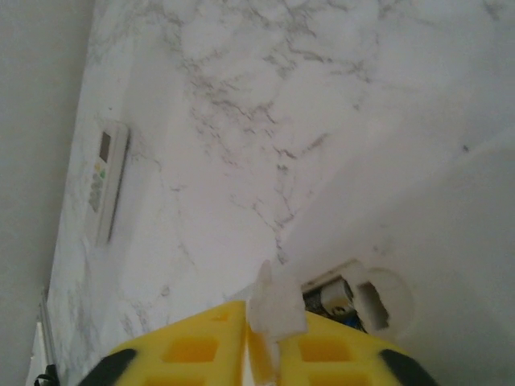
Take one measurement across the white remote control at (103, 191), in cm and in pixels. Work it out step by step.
Physical size ≈ 12.8 cm
Opposite edges: (93, 245), (117, 122)
Size in pixels = sqrt((117 - 93)^2 + (245 - 122)^2) = 125 px
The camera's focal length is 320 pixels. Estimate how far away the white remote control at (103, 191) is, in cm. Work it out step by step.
Distance from the camera = focal length * physical size / size in pixels = 320 * 12.8 / 125 = 32.8 cm
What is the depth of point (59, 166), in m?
0.61
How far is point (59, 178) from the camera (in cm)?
61.6
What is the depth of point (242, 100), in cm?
17.0
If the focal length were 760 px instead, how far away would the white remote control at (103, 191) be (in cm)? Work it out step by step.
Distance from the camera = focal length * physical size / size in pixels = 760 * 12.8 / 125 = 77.8 cm
